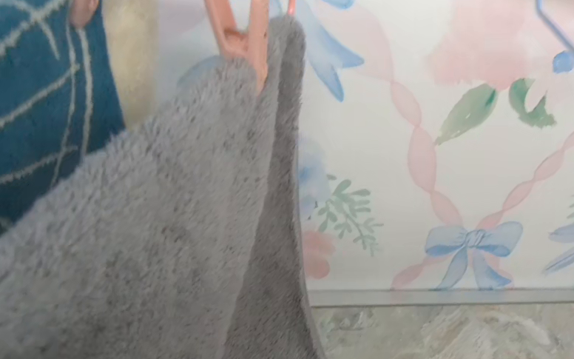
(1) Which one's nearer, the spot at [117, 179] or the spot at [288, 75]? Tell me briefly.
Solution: Closer: the spot at [117, 179]
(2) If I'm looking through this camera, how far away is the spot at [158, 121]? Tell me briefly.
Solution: Approximately 20.1 centimeters.
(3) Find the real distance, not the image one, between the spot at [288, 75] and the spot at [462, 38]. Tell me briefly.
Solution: ~26.5 centimeters
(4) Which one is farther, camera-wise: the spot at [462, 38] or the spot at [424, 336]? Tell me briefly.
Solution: The spot at [424, 336] lies farther out.
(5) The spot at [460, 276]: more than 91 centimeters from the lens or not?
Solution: no
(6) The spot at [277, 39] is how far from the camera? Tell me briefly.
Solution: 28.2 centimeters or so.
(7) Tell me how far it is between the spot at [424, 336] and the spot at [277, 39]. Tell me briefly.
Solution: Estimated: 45.5 centimeters.
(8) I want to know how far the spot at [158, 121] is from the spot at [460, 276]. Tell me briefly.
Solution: I get 58.8 centimeters.
